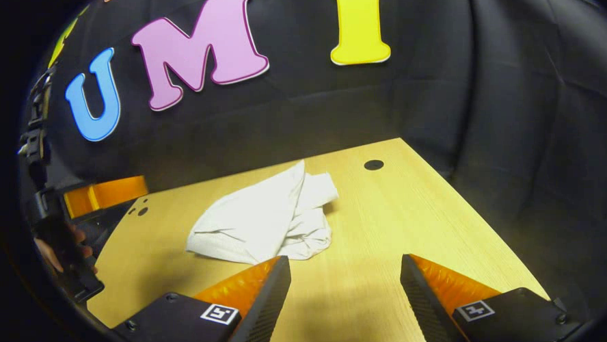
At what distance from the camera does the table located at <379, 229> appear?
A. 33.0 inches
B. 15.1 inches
B. 15.1 inches

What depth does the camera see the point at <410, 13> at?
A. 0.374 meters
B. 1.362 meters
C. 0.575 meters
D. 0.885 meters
A. 0.374 meters

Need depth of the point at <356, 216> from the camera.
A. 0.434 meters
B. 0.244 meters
A. 0.434 meters

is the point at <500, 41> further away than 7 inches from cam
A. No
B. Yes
B. Yes

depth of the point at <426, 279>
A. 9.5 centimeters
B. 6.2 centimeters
A. 9.5 centimeters

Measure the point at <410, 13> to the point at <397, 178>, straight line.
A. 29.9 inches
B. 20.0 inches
B. 20.0 inches

